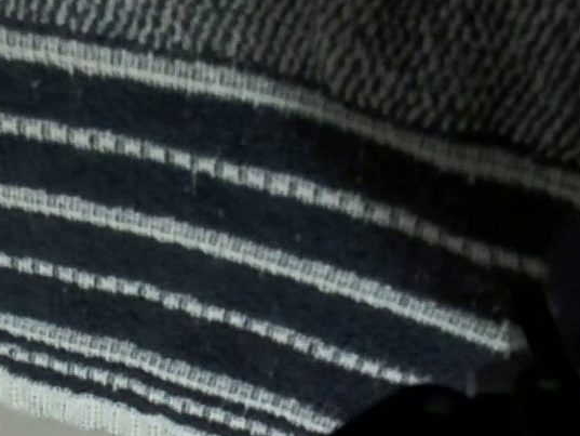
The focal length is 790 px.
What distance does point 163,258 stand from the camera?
0.207 meters

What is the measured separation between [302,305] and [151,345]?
0.171ft

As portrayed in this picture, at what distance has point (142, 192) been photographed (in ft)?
0.649

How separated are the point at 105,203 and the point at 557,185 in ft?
0.359

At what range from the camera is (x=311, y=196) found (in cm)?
18.0

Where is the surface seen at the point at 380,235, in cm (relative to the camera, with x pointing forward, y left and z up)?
(17.8, -2.1, -0.4)

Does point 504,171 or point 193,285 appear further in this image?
point 193,285

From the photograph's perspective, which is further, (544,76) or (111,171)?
(111,171)

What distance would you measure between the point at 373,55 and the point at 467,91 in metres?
0.020

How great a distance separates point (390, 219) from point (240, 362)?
0.066m

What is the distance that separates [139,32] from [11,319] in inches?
3.96

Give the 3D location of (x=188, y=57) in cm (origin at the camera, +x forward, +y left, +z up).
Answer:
(17.5, 2.1, 3.3)

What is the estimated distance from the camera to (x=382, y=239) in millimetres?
178

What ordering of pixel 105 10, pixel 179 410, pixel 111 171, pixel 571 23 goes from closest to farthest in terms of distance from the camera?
pixel 571 23
pixel 105 10
pixel 111 171
pixel 179 410

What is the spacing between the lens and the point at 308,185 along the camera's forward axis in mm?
180

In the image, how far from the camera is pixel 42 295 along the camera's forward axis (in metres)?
0.228

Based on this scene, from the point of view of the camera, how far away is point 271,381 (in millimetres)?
213

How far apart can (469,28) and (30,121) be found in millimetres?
105

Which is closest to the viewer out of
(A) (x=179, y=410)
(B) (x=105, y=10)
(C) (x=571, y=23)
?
(C) (x=571, y=23)

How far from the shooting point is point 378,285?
183mm

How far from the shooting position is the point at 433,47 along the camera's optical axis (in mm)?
155

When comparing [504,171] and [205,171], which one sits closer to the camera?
[504,171]

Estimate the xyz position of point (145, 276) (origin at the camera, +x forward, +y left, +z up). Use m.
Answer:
(0.213, 0.036, -0.015)
